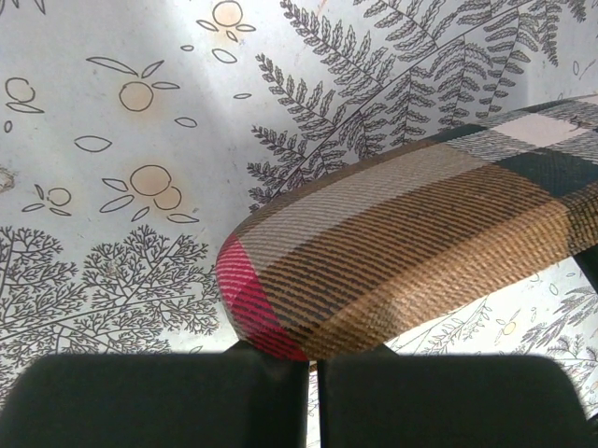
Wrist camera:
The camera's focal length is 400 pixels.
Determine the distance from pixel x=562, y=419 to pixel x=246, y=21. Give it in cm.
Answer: About 11.7 centimeters.
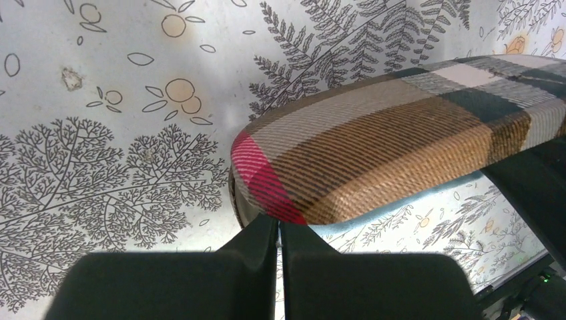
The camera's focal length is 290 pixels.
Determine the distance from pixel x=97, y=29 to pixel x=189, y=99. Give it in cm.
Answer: About 3.8 centimeters.
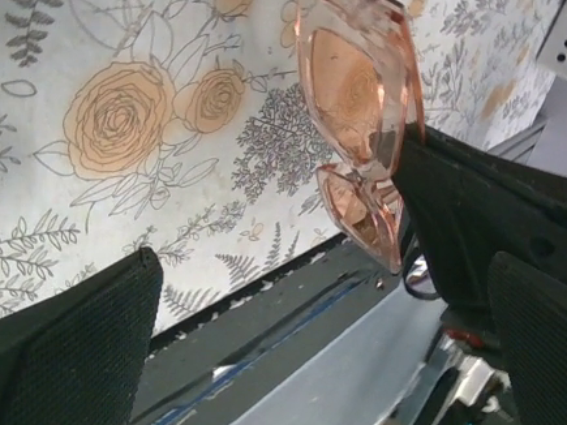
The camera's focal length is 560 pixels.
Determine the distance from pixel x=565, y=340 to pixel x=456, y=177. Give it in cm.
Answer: About 11.2 centimeters.
